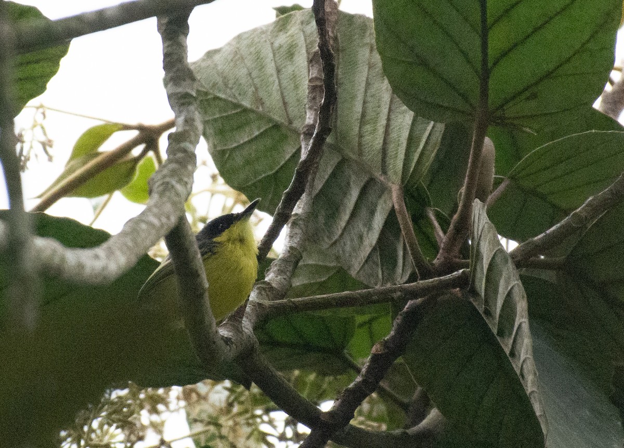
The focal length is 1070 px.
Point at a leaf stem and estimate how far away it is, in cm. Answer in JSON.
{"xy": [100, 164], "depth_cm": 61.3}
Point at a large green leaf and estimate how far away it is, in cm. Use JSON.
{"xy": [352, 148], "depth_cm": 52.3}
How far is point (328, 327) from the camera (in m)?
0.526
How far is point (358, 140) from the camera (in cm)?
52.2
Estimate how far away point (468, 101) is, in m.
0.463
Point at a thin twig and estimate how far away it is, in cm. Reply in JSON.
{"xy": [359, 297], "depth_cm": 42.9}
